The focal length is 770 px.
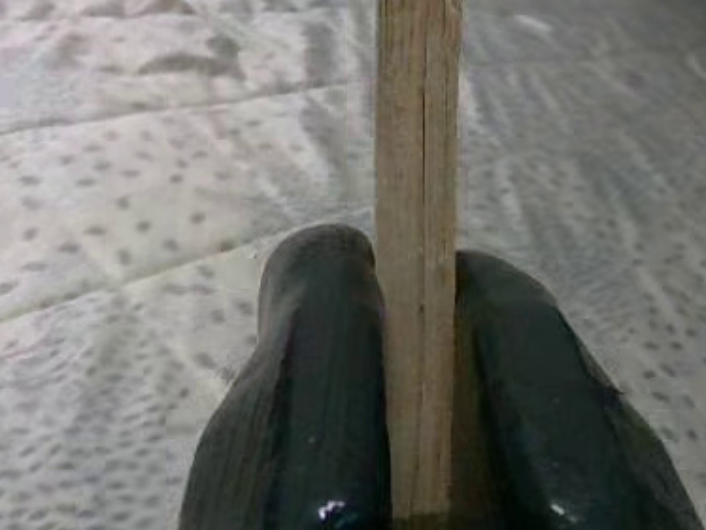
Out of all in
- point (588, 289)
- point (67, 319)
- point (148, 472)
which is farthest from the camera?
point (588, 289)

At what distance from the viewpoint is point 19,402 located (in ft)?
0.768

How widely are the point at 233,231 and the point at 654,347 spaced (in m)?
0.217

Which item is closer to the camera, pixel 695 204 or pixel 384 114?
pixel 384 114

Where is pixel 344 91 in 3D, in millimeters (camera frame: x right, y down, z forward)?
(-5, -109, 478)

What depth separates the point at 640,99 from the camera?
2.359 feet

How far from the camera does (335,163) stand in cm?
40.7

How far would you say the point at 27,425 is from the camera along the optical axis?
0.753ft

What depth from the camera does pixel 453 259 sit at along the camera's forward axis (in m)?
0.082

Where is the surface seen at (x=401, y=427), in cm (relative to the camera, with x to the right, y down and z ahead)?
(0.5, 1.7, 8.0)

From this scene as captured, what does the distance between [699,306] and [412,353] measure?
406mm

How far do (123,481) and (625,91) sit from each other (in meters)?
0.629

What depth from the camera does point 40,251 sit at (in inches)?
11.14

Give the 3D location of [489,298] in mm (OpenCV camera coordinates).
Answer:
(14, 3, 79)

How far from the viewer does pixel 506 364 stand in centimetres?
7.0

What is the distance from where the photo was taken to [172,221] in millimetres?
323

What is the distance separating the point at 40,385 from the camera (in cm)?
24.1

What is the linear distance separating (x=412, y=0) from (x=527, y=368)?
4.3cm

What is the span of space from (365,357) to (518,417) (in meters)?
0.015

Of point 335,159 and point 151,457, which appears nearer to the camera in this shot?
point 151,457

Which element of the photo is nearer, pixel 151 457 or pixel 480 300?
pixel 480 300

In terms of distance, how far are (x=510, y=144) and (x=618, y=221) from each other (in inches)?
3.41

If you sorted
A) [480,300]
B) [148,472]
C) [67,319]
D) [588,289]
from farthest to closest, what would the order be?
[588,289] > [67,319] > [148,472] > [480,300]
